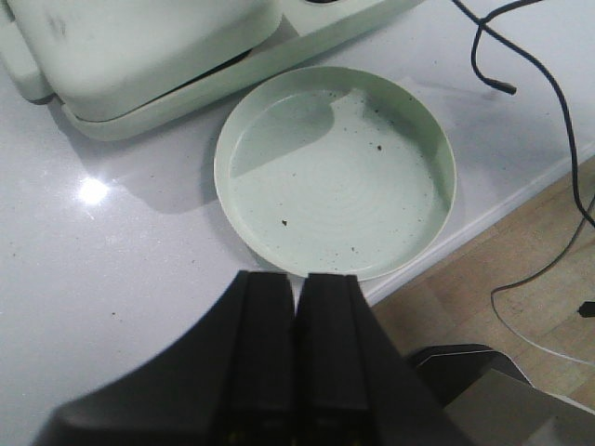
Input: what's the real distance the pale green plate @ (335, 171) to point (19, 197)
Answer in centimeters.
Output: Straight line: 24.2 cm.
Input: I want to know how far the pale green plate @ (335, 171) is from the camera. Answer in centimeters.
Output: 37.3 cm from the camera.
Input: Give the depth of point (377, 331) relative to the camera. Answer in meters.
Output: Depth: 0.092 m.
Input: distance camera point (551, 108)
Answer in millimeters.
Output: Roughly 411 mm from the viewpoint.
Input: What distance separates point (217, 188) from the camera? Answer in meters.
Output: Maybe 0.336 m.
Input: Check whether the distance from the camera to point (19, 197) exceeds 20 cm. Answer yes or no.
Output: Yes
